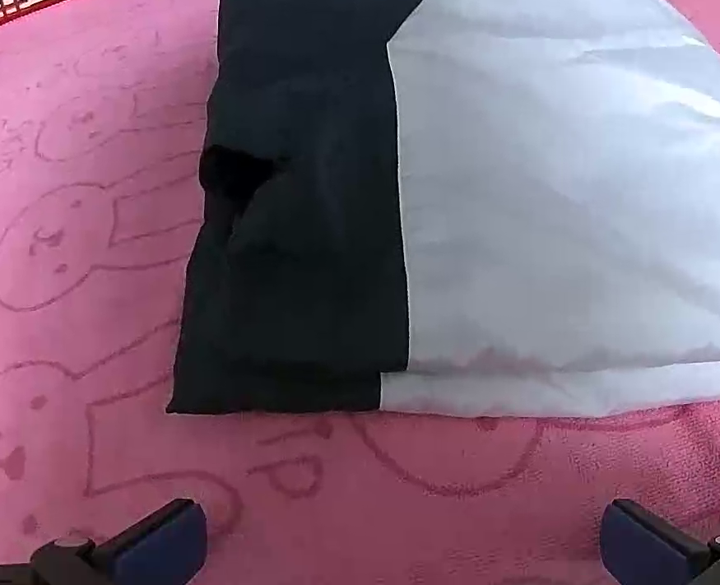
- Can you estimate how far point <308, 300> is from point <558, 177> in millimeters?
- 83 millimeters
- point <308, 300> vs point <29, 579>, which is further away
- Point <308, 300>
- Of point <109, 132> and point <558, 177>, which has the smaller depth?
- Point <558, 177>
- I'd like to know the distance between point <53, 197> and point <434, 371>. [millimeters]
- 199 millimeters
- From the camera's point of view, is point <53, 197> more than 600 millimeters away?
- No
- What's farther from the viewpoint: point <434, 371> or point <656, 3>?
- Point <656, 3>
- Please compute the straight-line distance between point <29, 579> and point <109, 132>. [millimeters]
- 253 millimeters
